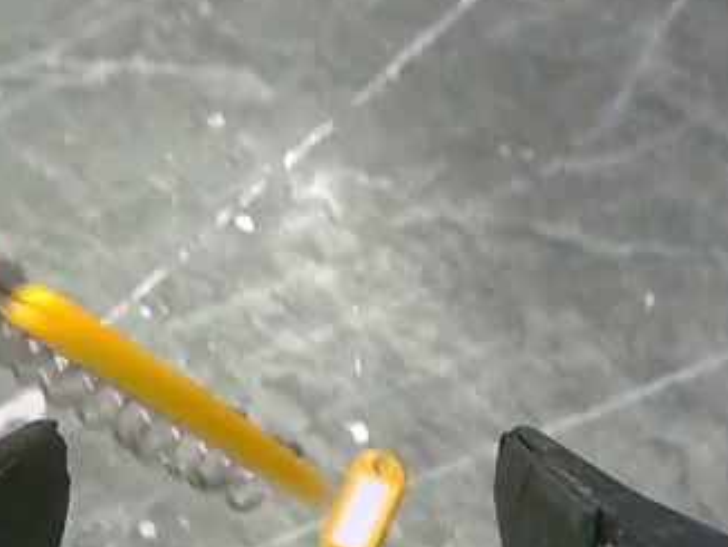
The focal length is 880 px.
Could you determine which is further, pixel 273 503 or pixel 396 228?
pixel 396 228

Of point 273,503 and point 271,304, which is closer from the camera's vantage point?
point 273,503

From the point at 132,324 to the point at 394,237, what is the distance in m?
0.122

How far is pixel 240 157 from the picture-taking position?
41.5 centimetres

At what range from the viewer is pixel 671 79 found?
1.348 ft

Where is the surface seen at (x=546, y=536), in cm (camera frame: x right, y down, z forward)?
(2.4, 3.5, 11.5)

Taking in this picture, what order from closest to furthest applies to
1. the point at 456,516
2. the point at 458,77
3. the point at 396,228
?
the point at 456,516, the point at 396,228, the point at 458,77

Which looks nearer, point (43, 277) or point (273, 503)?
point (273, 503)

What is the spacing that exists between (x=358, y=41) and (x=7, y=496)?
0.353 meters

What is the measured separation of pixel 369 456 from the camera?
1.139 ft

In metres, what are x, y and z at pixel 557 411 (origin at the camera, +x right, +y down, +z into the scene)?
(0.076, 0.055, 0.351)

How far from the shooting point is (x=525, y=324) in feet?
1.206

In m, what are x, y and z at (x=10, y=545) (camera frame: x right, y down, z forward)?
(-0.049, 0.038, 0.116)

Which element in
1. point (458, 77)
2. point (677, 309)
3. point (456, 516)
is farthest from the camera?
point (458, 77)

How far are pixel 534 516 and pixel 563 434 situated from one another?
234 mm

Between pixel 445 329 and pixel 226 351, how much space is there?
0.094 m

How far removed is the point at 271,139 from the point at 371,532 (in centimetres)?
18.9

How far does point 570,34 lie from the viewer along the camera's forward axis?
427 millimetres

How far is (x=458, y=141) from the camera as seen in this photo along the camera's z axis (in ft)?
1.337

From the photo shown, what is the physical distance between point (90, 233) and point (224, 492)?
14.1 cm

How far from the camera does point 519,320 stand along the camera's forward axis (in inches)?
14.51

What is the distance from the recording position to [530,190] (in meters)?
0.393

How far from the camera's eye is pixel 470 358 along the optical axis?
0.363 meters
